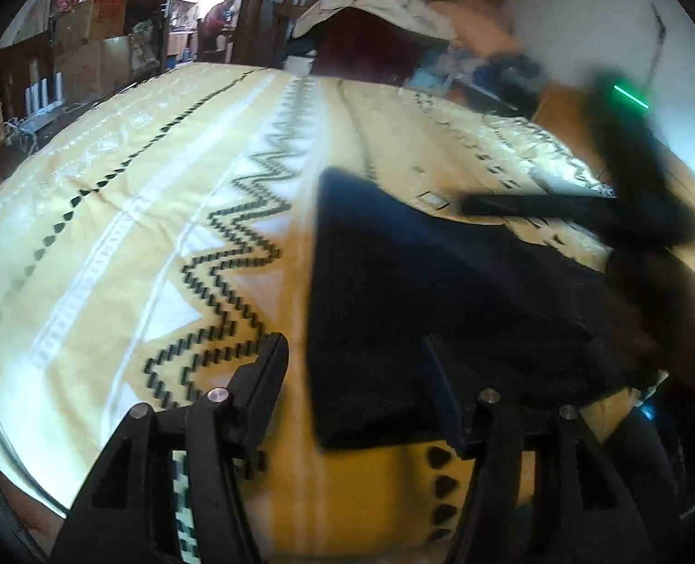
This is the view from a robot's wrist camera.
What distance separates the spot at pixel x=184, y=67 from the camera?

80.7 centimetres

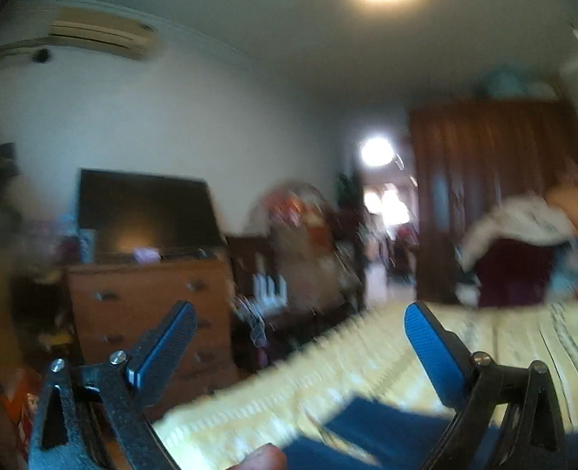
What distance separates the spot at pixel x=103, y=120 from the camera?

111.7 centimetres

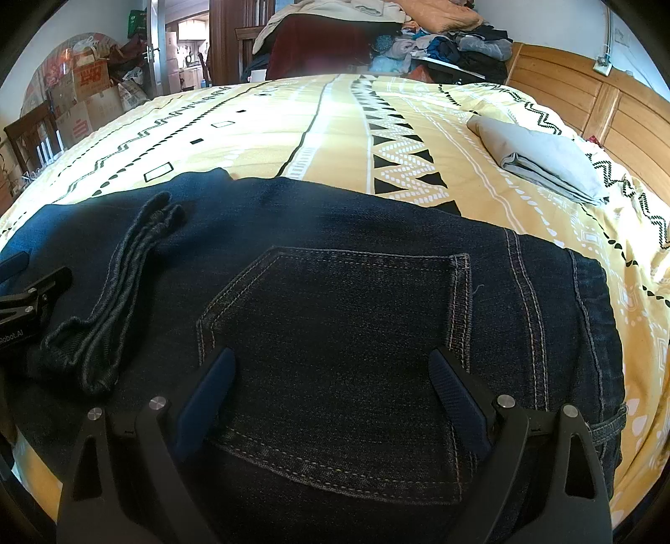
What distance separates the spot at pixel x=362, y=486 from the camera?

6.6 centimetres

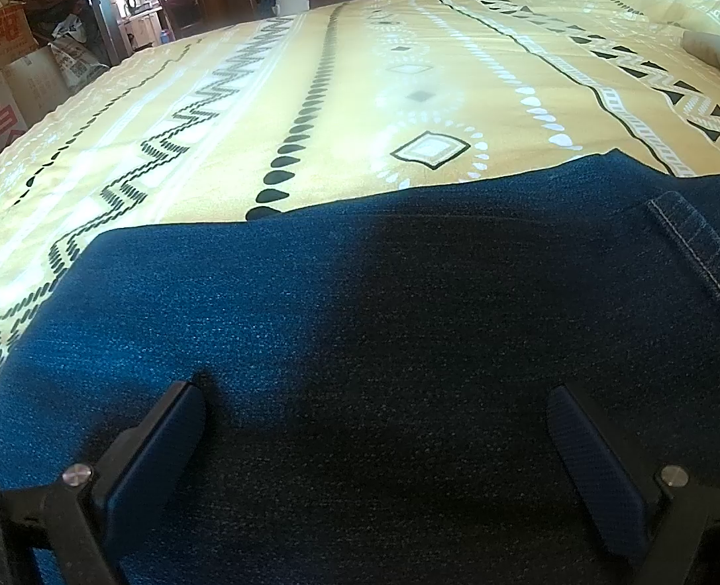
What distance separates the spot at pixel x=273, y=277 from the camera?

14.9 centimetres

